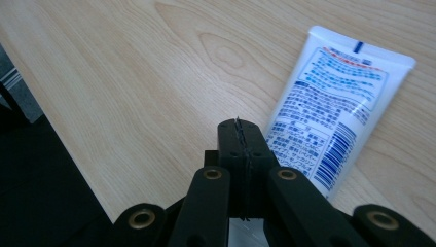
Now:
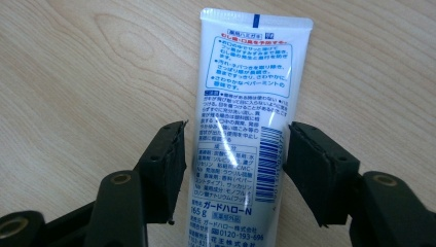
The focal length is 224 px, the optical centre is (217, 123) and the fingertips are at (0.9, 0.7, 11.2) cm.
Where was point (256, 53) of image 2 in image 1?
[350, 70]
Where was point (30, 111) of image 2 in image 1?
[136, 99]
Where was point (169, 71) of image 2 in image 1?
[255, 79]
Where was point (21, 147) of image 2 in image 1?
[122, 126]
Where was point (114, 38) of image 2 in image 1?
[212, 50]
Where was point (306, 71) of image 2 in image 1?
[397, 95]
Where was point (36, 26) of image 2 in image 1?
[155, 39]
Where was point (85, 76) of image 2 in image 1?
[184, 77]
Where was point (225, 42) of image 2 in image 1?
[325, 54]
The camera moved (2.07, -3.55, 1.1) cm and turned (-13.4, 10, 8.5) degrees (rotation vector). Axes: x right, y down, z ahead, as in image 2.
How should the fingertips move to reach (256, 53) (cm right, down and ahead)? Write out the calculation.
Same point in image 1: (350, 70)
Lens distortion: small
Without the rotation = (350, 70) rotated by (13.4, -10, -8.5) degrees = (298, 0)
Shift in y = 0 - 53 = -53 px
Pixels from centre = 0 - 123 = -123 px
Depth = (focal length · move down - pixels from centre · move ahead) / shift = (224 · (-3.55) - (-123) · 1.1) / (-53) = (-795.2 - (-135.3)) / (-53) = -659.9 / (-53) = 12.5 cm
Right of the camera = (x - centre x) · depth / focal length = (256 - 217) · 12.5 / 224 = 2.2 cm
Down from the camera = (y - centre y) · depth / focal length = (53 - 123) · 12.5 / 224 = -3.9 cm
From the fingertips = (right, down, depth) - fingertips = (2.2, -3.9, 12.5) - (0.9, 0.7, 11.2) = (1.3, -4.6, 1.3) cm
Between the fingers? no
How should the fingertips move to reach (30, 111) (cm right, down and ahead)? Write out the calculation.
Same point in image 1: (136, 99)
Lens distortion: small
Without the rotation = (136, 99) rotated by (13.4, -10, -8.5) degrees = (75, 57)
Shift in y = 57 - 111 = -54 px
Pixels from centre = 57 - 123 = -66 px
Depth = (focal length · move down - pixels from centre · move ahead) / shift = (224 · (-3.55) - (-66) · 1.1) / (-54) = (-795.2 - (-72.6)) / (-54) = -722.6 / (-54) = 13.4 cm
Right of the camera = (x - centre x) · depth / focal length = (30 - 217) · 13.4 / 224 = -11.2 cm
Down from the camera = (y - centre y) · depth / focal length = (111 - 123) · 13.4 / 224 = -0.7 cm
From the fingertips = (right, down, depth) - fingertips = (-11.2, -0.7, 13.4) - (0.9, 0.7, 11.2) = (-12.1, -1.4, 2.2) cm
Between the fingers? no
